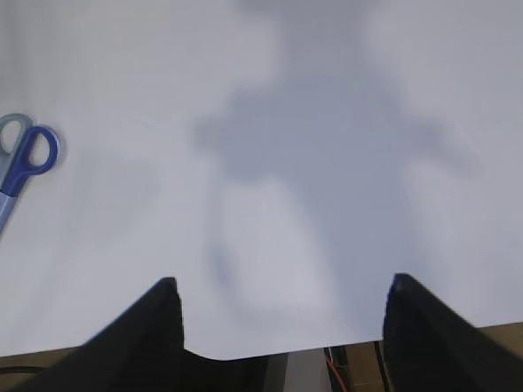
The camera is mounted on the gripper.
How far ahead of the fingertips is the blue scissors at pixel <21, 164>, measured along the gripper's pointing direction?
To be level with the blue scissors at pixel <21, 164>, the gripper must still advance 20.0cm.
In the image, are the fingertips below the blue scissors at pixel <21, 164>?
Yes.
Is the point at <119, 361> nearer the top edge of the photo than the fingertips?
No.
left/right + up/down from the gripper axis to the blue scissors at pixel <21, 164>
To center the blue scissors at pixel <21, 164> on the tool axis, the gripper moves 18.1cm to the left and 3.5cm down.
